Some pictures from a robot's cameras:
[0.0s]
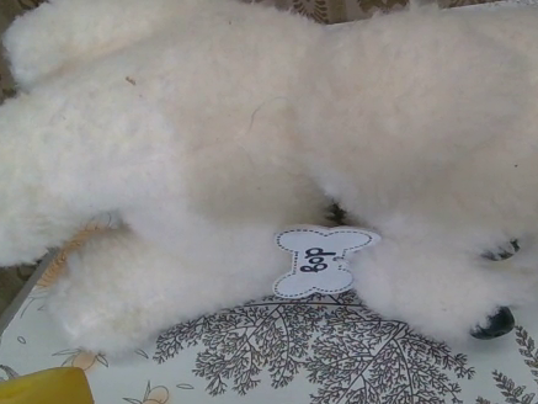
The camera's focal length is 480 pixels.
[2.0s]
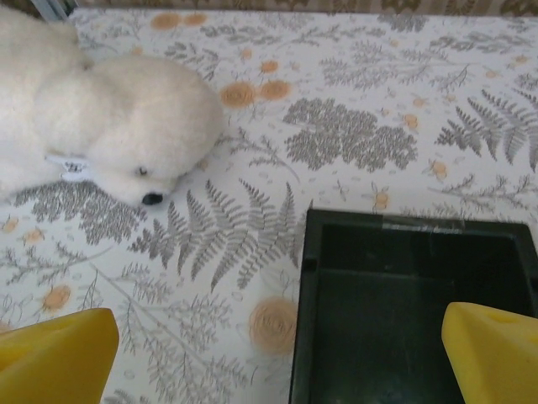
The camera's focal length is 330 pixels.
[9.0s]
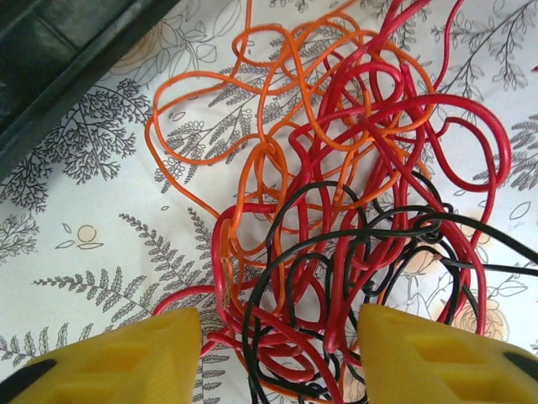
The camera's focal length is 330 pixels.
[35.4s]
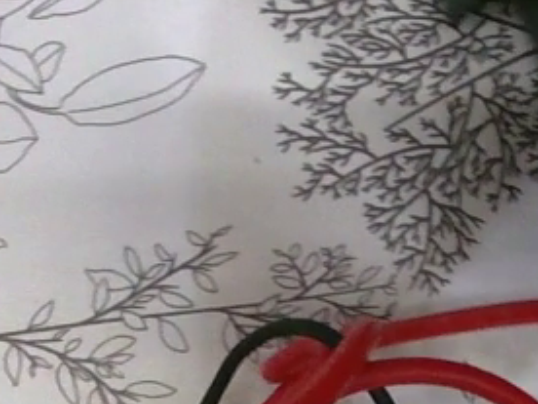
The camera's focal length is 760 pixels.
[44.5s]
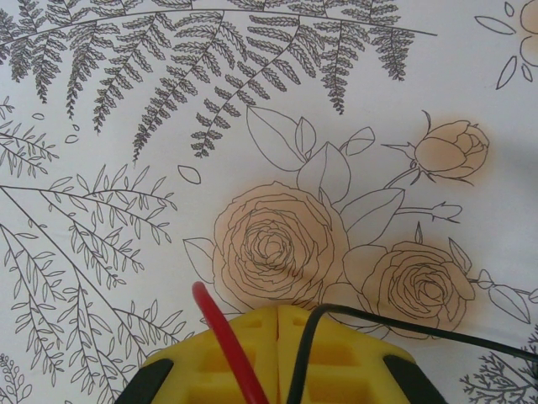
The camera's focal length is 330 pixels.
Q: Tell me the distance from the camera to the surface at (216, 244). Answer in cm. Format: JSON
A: {"result_cm": 10.1}
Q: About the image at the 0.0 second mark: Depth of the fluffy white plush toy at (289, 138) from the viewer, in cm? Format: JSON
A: {"result_cm": 14.1}
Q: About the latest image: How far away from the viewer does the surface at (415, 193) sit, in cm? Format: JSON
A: {"result_cm": 9.1}
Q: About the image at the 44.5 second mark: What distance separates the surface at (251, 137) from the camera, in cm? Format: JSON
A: {"result_cm": 10.1}
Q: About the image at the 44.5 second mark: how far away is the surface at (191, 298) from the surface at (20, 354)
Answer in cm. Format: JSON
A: {"result_cm": 6.5}
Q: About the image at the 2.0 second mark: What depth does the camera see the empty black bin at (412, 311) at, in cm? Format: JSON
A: {"result_cm": 22.9}
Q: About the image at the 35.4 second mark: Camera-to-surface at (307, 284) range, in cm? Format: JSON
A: {"result_cm": 10.2}
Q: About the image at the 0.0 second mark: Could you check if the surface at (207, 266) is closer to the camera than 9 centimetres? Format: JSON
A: {"result": false}
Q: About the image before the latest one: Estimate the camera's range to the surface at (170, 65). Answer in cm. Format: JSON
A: {"result_cm": 10.5}
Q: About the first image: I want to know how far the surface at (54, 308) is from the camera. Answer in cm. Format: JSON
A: {"result_cm": 20.6}
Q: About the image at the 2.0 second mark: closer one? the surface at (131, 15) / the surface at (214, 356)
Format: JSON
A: {"result": "surface at (214, 356)"}
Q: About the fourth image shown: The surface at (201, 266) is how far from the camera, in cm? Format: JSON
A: {"result_cm": 10.2}
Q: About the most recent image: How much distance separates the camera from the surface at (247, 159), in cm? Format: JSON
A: {"result_cm": 10.1}
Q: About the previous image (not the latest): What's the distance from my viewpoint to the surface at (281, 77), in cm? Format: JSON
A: {"result_cm": 10.6}
